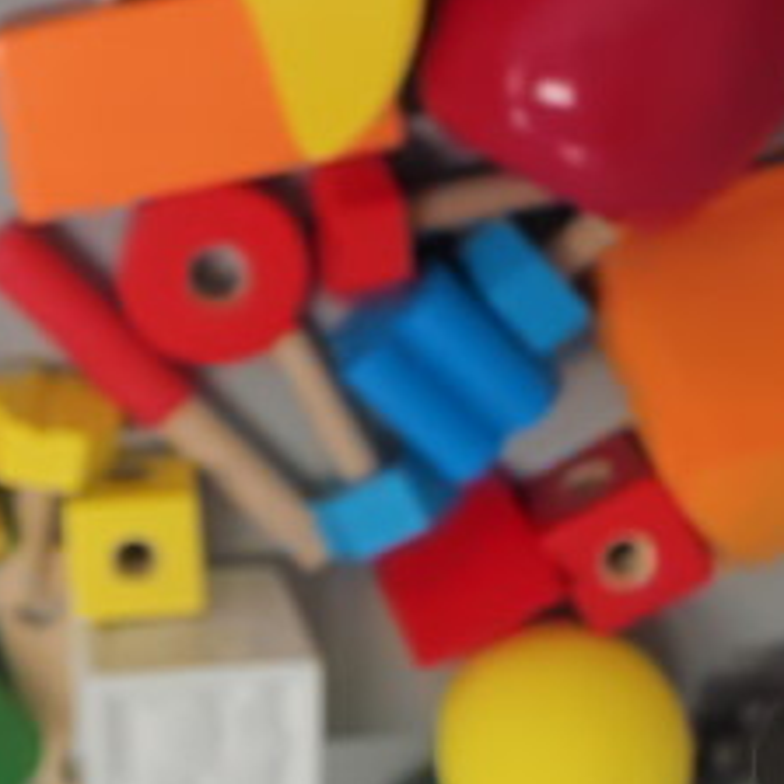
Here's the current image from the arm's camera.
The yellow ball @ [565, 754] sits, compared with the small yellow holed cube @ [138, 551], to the right in the photo.
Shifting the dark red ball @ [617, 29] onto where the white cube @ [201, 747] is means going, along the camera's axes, 80 millimeters left, 160 millimeters down and 63 millimeters forward.
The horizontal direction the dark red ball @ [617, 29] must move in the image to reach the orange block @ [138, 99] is left.
